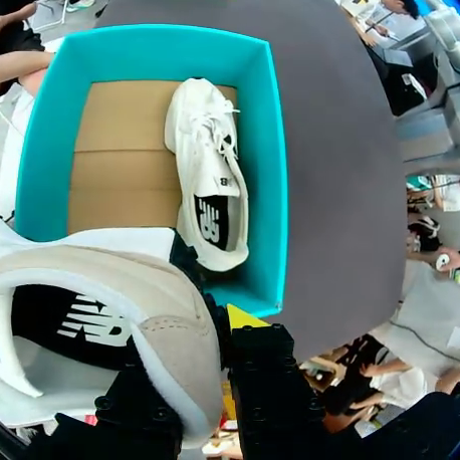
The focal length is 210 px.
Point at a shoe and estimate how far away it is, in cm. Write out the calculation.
Position in the image: (200, 134)
Opposite edges: (179, 178), (240, 171)
Apparent span = √((240 − 179)² + (178 − 171)²) = 61 px
True span ≈ 7.2 cm
Depth = focal length × true span ÷ apparent span = 210 × 7.2 ÷ 61 = 24.8 cm
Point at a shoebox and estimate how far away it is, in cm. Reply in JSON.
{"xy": [97, 169], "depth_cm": 29.6}
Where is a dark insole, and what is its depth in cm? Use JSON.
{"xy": [211, 209], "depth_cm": 29.7}
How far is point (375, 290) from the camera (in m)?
0.458
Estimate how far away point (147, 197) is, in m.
0.316
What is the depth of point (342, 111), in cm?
42.2
